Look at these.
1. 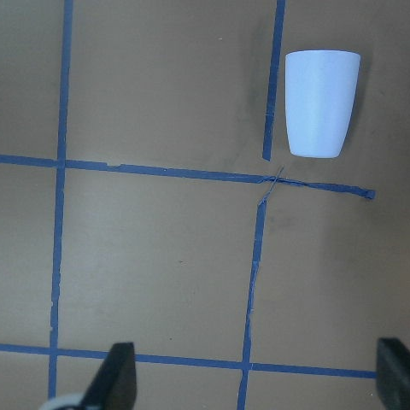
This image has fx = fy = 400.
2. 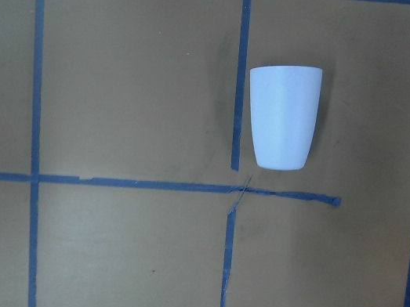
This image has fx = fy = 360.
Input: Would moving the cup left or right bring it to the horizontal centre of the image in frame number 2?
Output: left
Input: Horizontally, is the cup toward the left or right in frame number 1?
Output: right
